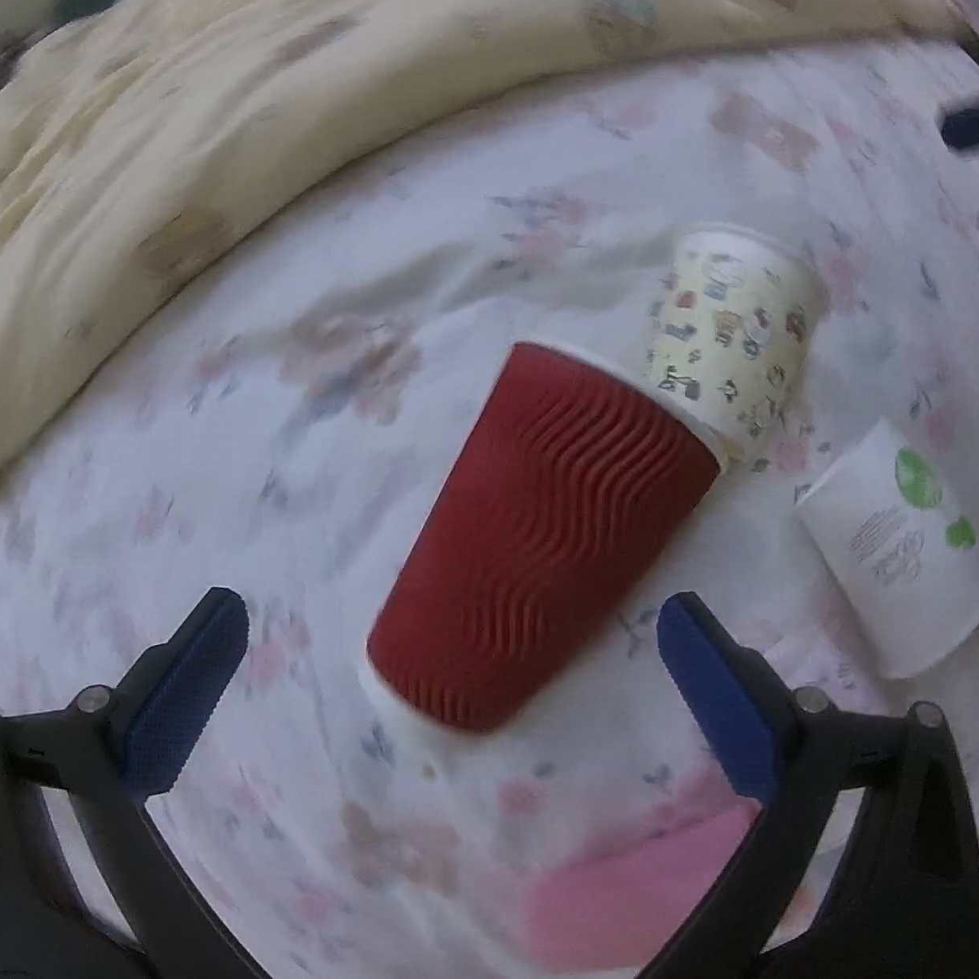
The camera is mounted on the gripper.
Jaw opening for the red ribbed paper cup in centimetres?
6.6 cm
